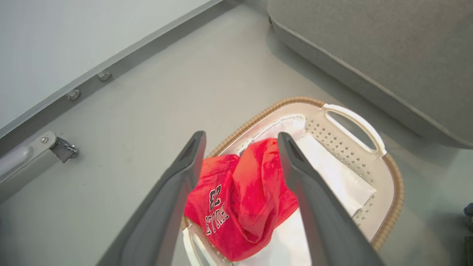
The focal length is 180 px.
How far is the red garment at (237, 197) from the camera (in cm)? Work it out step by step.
True size ≈ 13.5 cm
Edge pixels: (223, 155), (256, 253)
Size in the image = √((256 − 223)² + (253 − 155)²) = 103 px
Depth = focal length × true size ÷ size in the image = 180 × 13.5 ÷ 103 = 23.6 cm
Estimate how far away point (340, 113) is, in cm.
27.6
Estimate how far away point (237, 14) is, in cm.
61.4
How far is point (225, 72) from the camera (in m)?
0.514
